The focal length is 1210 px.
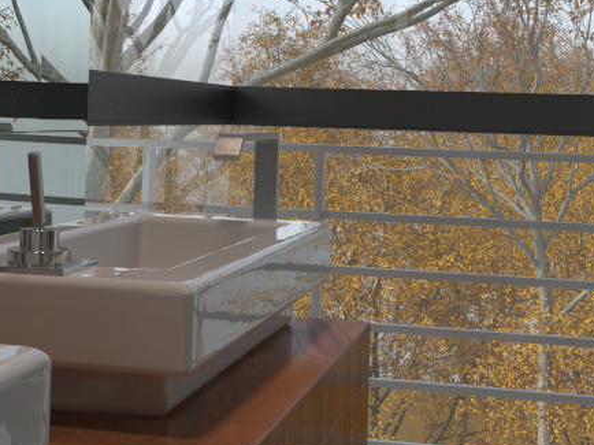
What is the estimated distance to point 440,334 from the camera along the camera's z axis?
676 centimetres

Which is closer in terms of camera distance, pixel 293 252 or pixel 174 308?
pixel 174 308

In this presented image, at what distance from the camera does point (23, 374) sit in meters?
0.78

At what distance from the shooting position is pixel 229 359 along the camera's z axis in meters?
1.47

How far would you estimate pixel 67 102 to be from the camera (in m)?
1.84

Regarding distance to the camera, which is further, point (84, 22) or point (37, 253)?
point (84, 22)

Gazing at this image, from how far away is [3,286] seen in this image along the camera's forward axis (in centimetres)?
117

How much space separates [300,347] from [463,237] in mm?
52337

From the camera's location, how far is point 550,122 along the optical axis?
2.74m

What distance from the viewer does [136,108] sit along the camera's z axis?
221 cm

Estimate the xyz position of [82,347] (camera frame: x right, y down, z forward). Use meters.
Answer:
(-0.20, 0.12, 1.16)

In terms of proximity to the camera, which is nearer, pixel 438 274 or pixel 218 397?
pixel 218 397

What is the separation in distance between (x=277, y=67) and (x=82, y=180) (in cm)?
1385

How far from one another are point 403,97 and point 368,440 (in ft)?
14.9

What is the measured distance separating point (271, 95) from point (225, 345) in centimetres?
166

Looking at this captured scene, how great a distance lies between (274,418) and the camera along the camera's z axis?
1.26m

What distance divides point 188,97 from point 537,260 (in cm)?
3430

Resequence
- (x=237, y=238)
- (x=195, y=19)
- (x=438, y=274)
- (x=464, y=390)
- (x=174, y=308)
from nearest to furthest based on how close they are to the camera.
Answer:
(x=174, y=308)
(x=237, y=238)
(x=195, y=19)
(x=464, y=390)
(x=438, y=274)

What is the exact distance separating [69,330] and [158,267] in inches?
27.6

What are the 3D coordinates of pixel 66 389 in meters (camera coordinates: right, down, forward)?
(-0.23, 0.17, 1.24)

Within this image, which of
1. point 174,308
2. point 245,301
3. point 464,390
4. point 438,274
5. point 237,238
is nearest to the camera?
point 174,308

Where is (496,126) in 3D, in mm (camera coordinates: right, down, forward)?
(452, -219, 2766)

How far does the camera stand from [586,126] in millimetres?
2724
